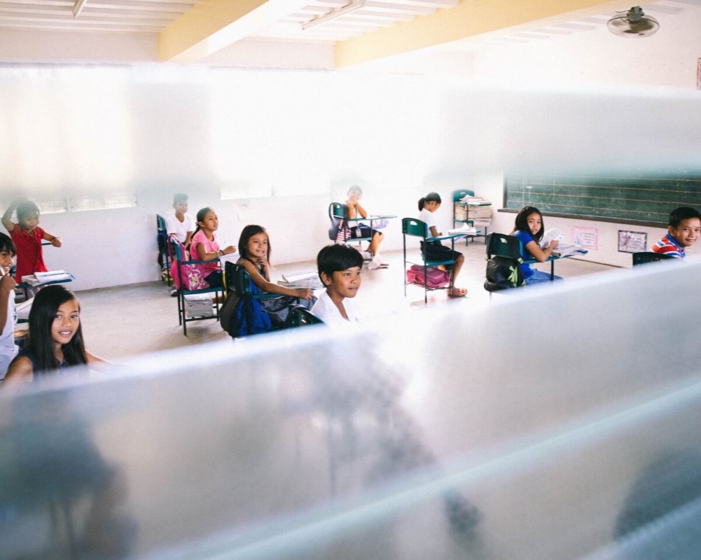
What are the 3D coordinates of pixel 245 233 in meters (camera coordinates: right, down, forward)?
(-0.65, -0.29, 3.72)

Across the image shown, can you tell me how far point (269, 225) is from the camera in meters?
7.61

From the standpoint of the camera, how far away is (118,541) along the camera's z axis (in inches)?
9.5

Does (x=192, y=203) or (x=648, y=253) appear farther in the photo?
(x=648, y=253)

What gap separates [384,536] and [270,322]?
3.08 m

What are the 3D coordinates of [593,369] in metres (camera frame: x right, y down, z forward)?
(0.16, 0.06, 0.41)

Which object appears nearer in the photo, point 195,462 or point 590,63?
point 195,462

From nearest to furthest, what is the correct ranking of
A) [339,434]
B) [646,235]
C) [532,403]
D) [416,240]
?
[339,434] → [532,403] → [646,235] → [416,240]

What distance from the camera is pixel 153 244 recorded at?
700 cm

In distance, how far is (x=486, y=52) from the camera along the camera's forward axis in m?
0.94

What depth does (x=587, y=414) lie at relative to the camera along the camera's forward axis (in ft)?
1.21

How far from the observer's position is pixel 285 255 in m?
7.88

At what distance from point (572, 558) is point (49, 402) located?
262mm

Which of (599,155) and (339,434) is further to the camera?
(599,155)

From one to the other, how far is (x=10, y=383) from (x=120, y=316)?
577 cm

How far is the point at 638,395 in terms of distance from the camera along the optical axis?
0.39 meters

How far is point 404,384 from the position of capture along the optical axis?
331 millimetres

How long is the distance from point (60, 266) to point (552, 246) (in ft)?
16.8

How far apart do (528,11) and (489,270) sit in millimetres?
1619

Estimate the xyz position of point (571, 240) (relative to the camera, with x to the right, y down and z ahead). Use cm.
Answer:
(278, -49, 752)

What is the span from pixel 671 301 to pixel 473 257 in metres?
7.63

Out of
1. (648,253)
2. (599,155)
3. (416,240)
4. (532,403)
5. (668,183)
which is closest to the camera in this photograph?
(532,403)

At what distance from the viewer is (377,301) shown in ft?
19.4
